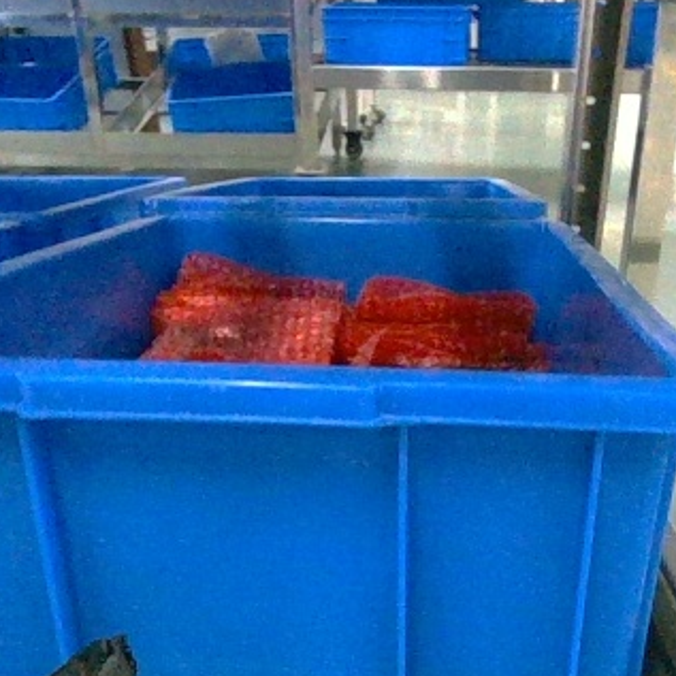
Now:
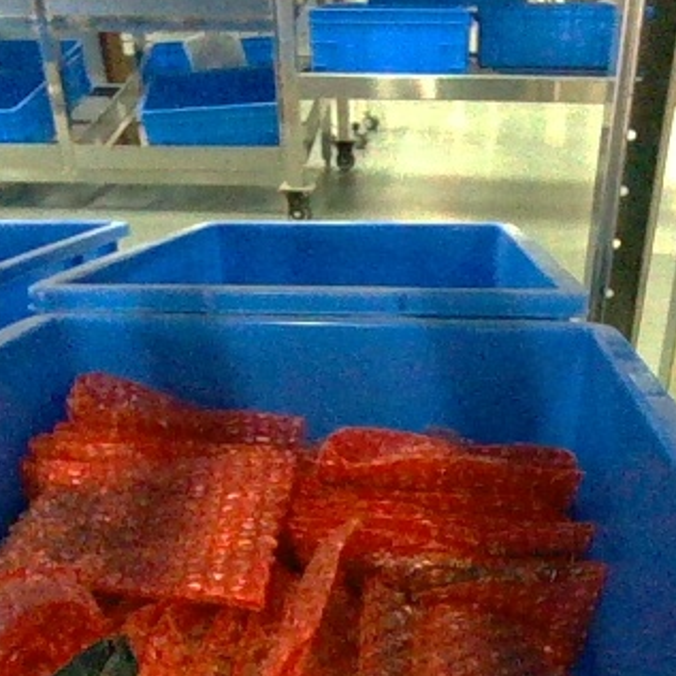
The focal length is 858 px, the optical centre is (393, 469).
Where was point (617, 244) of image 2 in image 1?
[580, 184]
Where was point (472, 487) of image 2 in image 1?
[462, 317]
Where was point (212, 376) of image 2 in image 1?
[278, 258]
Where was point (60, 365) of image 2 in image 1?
[171, 249]
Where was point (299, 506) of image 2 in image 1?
[346, 329]
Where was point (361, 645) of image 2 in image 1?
hidden
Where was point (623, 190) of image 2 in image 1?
[584, 141]
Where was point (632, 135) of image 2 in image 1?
[590, 97]
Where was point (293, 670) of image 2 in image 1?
hidden
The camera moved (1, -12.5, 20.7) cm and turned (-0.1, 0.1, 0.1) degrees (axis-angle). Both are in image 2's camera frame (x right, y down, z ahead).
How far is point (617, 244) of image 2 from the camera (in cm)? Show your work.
In image 1: (580, 184)
Lens distortion: small
With the camera's turn undone = (580, 184) rotated by (0.1, -0.1, -0.1) degrees = (578, 182)
Disparity in y = 182 - 244 = -62 px
Pixels from centre = 182 - 469 = -287 px
Depth = (focal length · move down - pixels from centre · move ahead) / disparity = (858 · (-12.5) - (-287) · 20.7) / (-62) = (-10725 - (-5940.9)) / (-62) = -4784.1 / (-62) = 77.2 cm
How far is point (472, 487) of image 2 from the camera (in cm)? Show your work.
In image 1: (462, 317)
Lens distortion: small
With the camera's turn undone = (462, 317) rotated by (0.1, -0.1, -0.1) degrees = (460, 315)
Disparity in y = 315 - 487 = -172 px
Pixels from centre = 315 - 469 = -154 px
Depth = (focal length · move down - pixels from centre · move ahead) / disparity = (858 · (-12.5) - (-154) · 20.7) / (-172) = (-10725 - (-3187.8)) / (-172) = -7537.2 / (-172) = 43.8 cm
